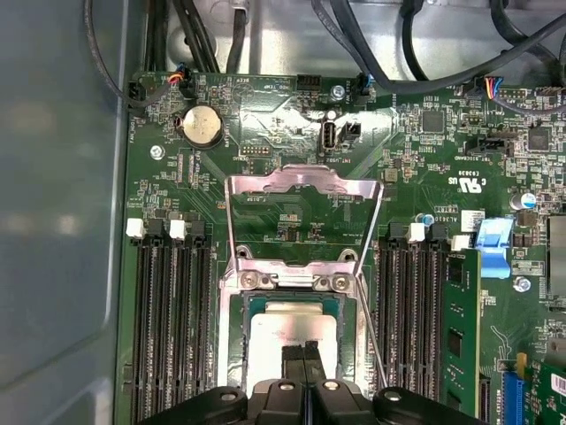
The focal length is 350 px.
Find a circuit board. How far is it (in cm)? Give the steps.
Pixel: (451, 157)
Opposite edges: (123, 248), (547, 248)
Size in the image = 547 − 123 = 424 px
Physical size ≈ 22.4 cm
Distance = focal length × physical size ÷ size in the image = 350 × 22.4 ÷ 424 = 18.5 cm
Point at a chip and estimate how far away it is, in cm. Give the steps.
Pixel: (433, 119)
Opposite edges: (422, 121), (444, 121)
Size in the image = 444 − 422 = 22 px
Physical size ≈ 1.2 cm
Distance = focal length × physical size ÷ size in the image = 350 × 1.2 ÷ 22 = 19.1 cm
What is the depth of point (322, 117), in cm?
18.5
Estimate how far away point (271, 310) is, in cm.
17.5
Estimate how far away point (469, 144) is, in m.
0.187
